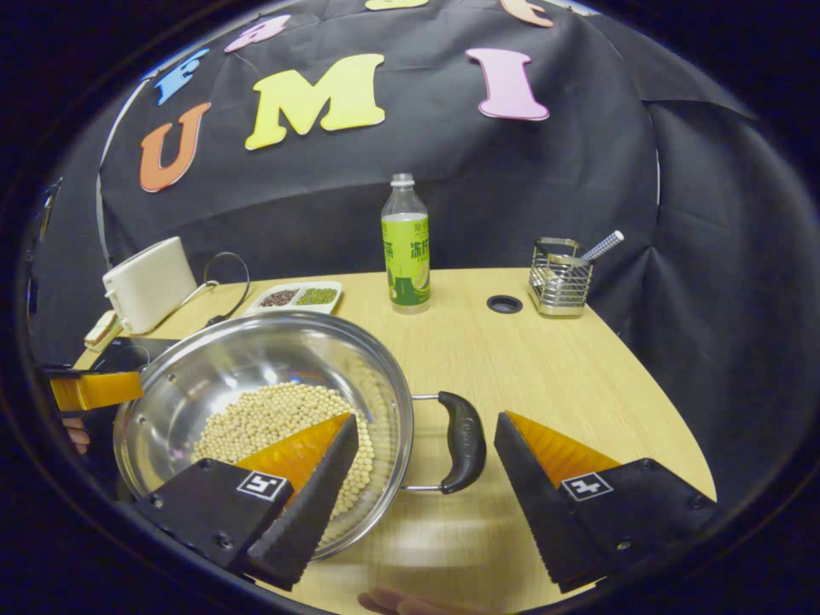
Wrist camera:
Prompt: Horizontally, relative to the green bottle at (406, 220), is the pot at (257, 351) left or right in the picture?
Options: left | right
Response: left

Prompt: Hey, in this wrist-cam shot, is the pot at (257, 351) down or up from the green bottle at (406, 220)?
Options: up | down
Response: down

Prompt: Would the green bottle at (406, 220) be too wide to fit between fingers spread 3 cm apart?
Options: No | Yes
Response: Yes

